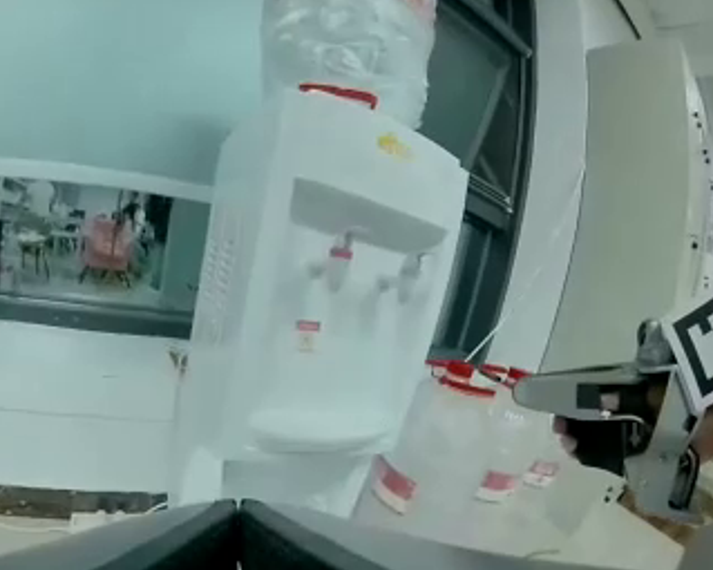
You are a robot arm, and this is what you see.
Input: What's the depth to point <526, 164>?
Output: 152.4 centimetres
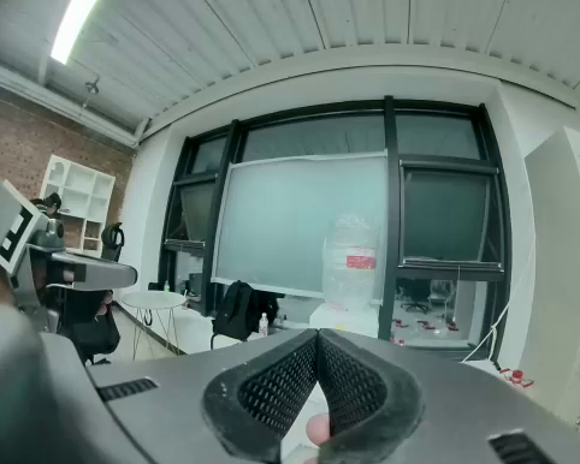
Input: What's the depth to the bottle at pixel <350, 262>?
Output: 75.2 centimetres
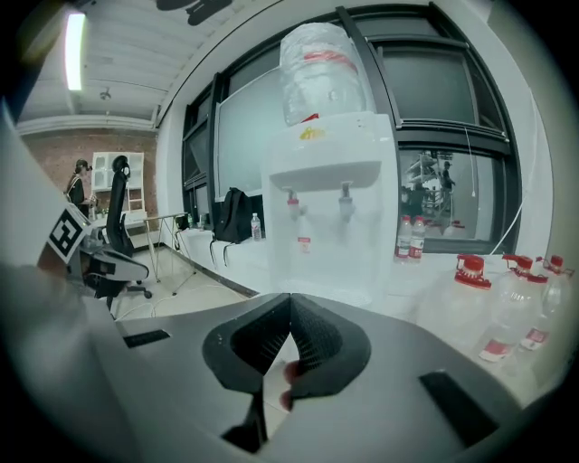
Input: What's the depth to the dispenser at pixel <330, 216>?
Output: 30.0 centimetres
